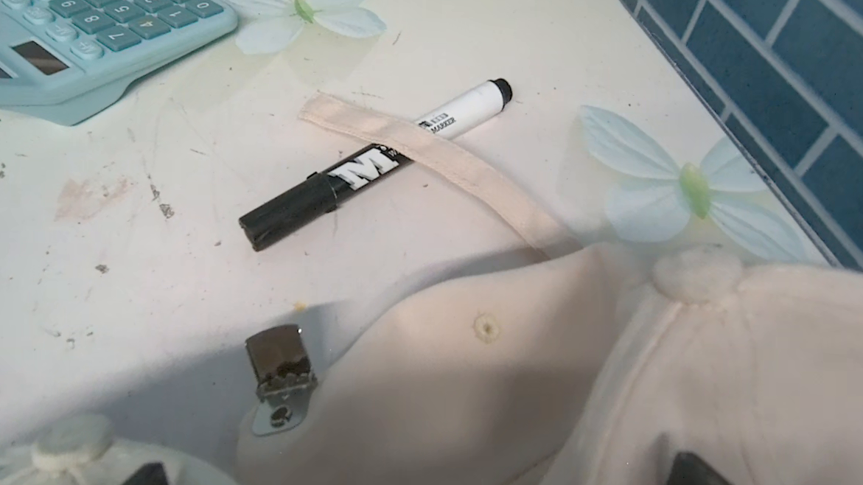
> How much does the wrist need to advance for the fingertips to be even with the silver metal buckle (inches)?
2.2
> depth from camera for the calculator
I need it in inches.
9.7
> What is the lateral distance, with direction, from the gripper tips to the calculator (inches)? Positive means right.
-7.3
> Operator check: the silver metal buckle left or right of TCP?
left
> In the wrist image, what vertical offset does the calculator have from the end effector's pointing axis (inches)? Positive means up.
1.6
